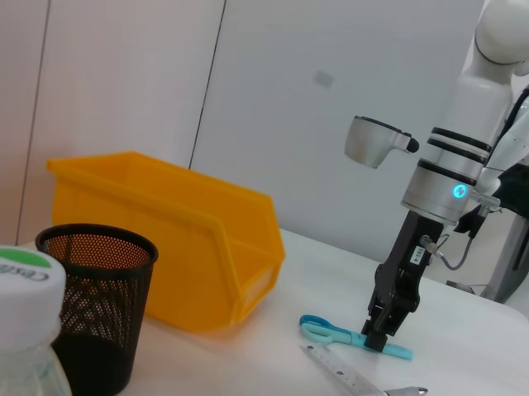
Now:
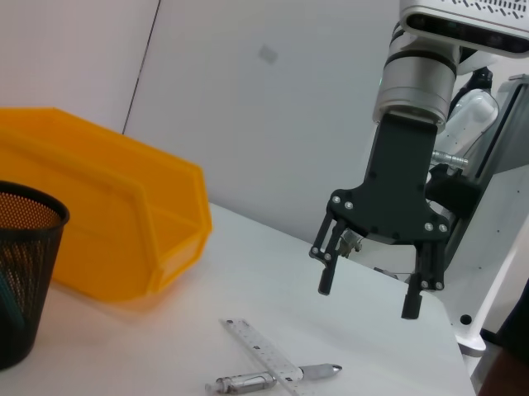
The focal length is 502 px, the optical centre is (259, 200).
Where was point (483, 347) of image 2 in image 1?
out of view
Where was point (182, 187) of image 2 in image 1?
[253, 217]
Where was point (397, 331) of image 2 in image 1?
[483, 351]
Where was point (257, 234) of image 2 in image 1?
[327, 257]
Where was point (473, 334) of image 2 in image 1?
out of view
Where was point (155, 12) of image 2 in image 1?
[215, 52]
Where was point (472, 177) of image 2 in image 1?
out of view
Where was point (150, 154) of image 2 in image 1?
[222, 188]
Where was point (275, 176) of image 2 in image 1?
[341, 198]
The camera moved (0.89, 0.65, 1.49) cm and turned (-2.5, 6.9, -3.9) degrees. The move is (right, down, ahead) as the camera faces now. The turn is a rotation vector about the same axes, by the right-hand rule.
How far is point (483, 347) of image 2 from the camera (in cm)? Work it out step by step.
Same point in image 1: out of view, so can't triangulate
Depth by eye ~ 211.9 cm
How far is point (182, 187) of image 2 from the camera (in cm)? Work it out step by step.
Same point in image 1: (253, 217)
Lens distortion: small
Corrected for the turn = (253, 217) rotated by (2.5, -6.9, 3.9) degrees = (192, 193)
Disparity in x = 192 - 182 = 10 px
Pixels from centre = 192 - 259 = -67 px
Depth = (focal length * move right - pixels from centre * move ahead) / disparity = (502 * 0.89 - (-67) * 1.49) / 10 = (446.78 - (-99.83)) / 10 = 546.61 / 10 = 54.7 cm
